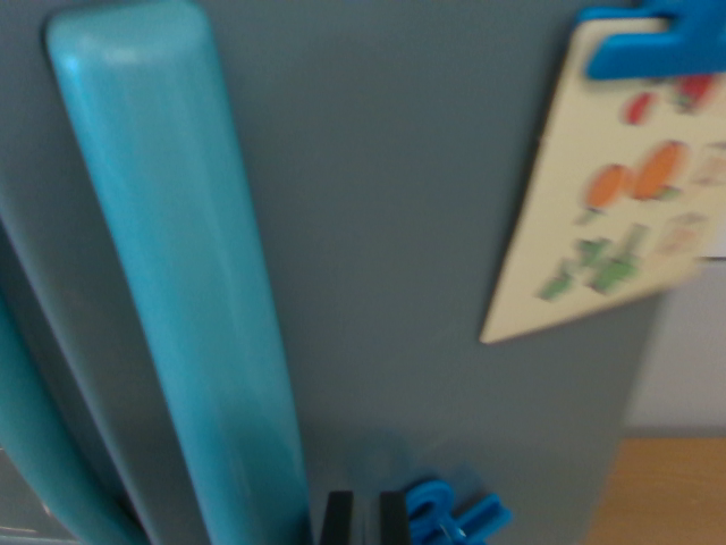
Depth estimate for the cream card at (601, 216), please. 15.6 cm.
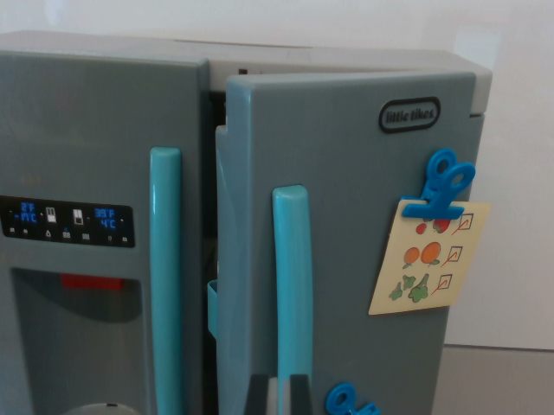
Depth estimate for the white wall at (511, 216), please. 64.6 cm.
